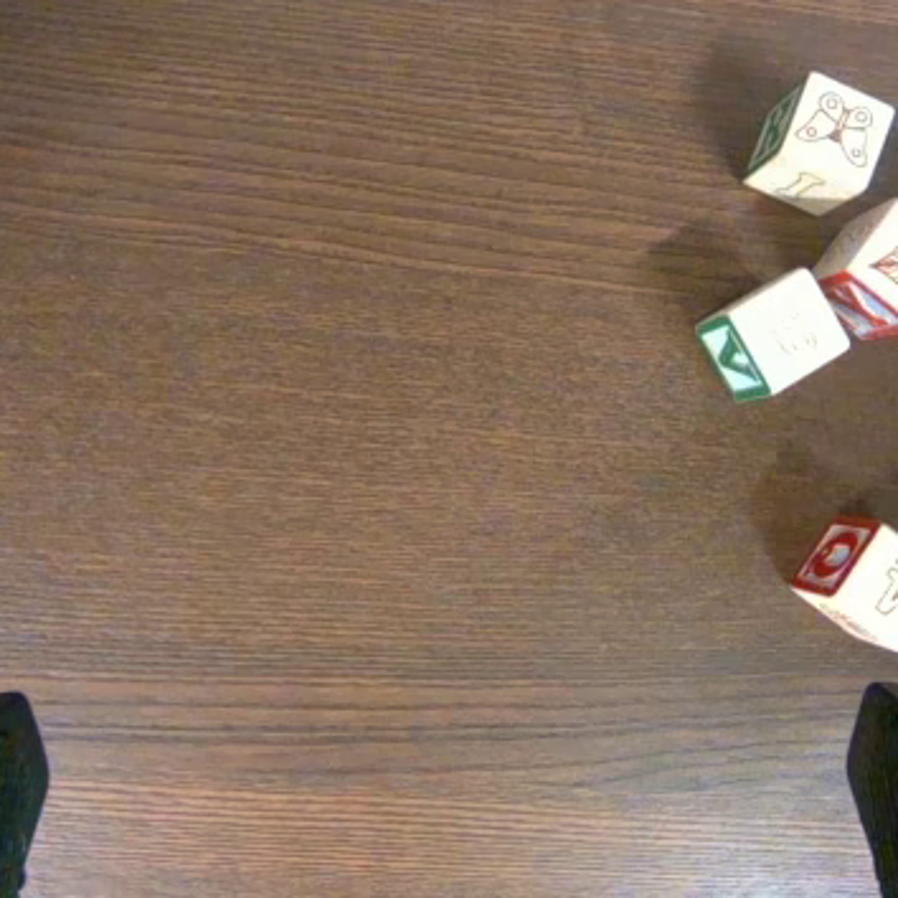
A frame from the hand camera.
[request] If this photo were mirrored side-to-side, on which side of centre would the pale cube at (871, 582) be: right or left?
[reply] left
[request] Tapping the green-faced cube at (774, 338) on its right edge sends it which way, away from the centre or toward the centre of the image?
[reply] toward the centre
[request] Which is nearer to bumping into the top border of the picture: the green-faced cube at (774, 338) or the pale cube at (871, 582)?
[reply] the green-faced cube
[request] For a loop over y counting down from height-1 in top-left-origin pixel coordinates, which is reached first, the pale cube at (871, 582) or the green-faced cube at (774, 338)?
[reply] the pale cube
